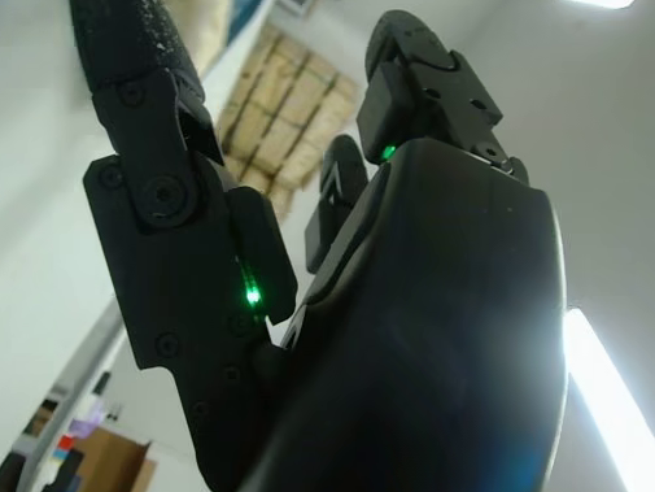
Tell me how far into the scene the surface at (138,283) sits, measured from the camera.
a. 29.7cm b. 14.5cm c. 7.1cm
c

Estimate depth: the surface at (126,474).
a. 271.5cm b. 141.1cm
a

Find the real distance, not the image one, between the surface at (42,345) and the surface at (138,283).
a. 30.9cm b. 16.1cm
a

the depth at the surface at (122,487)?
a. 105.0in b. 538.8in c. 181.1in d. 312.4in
a

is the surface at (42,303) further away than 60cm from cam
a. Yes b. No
b

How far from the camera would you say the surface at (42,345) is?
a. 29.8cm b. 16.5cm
a

